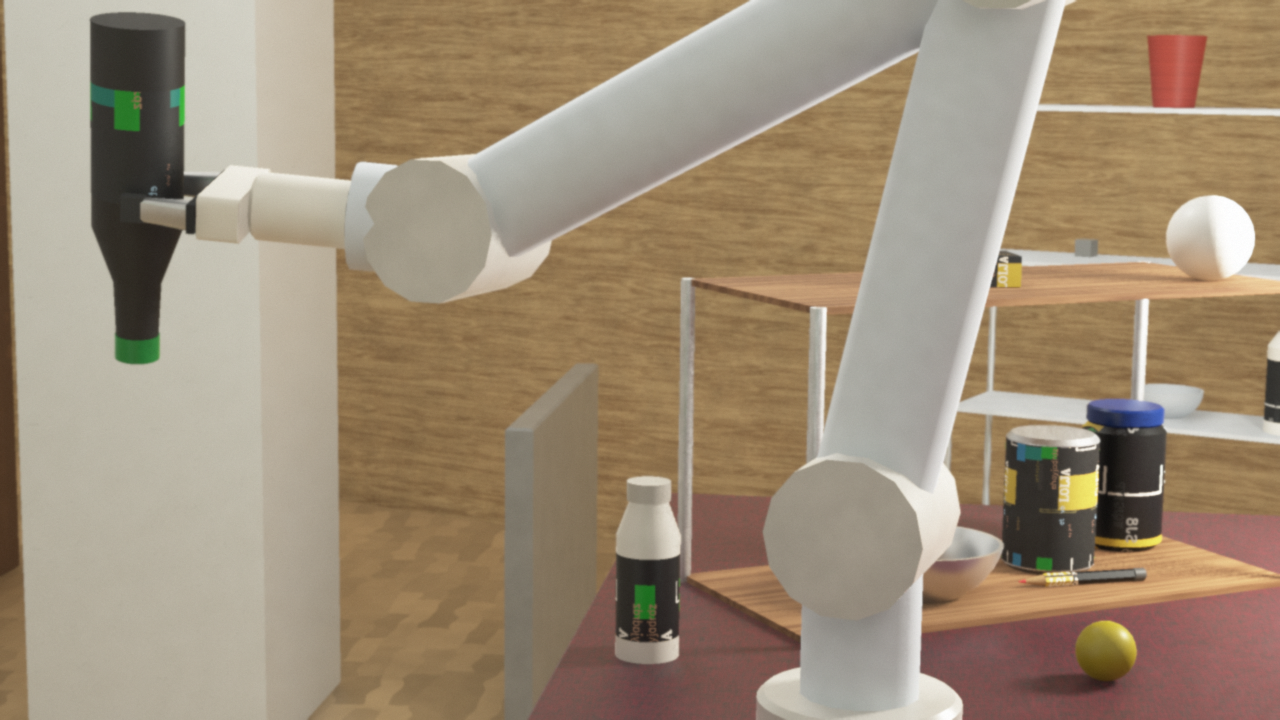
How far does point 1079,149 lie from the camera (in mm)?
3834

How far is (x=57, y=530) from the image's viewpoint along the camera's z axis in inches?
118.17

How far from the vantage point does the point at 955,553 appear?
1.545 m

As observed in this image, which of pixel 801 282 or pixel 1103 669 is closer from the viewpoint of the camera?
pixel 1103 669

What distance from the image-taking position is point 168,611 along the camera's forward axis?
9.836 feet

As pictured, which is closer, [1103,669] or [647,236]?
[1103,669]

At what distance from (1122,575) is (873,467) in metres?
0.522

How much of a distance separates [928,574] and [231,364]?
1699 millimetres

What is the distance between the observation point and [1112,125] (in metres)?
3.795

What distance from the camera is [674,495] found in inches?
73.82

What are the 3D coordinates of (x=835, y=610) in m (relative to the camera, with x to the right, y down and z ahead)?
(0.111, 0.142, 1.118)

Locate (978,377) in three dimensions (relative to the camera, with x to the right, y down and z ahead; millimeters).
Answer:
(687, 36, 3994)

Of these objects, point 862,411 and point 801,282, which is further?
point 801,282

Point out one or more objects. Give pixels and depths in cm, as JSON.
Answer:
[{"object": "ball", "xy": [1105, 651], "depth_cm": 129.6}, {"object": "bottle", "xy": [647, 575], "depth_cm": 133.2}]

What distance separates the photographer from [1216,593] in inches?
60.54

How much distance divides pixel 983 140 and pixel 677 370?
327.8 centimetres

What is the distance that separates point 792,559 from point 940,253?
193mm

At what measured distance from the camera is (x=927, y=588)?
1.459 metres
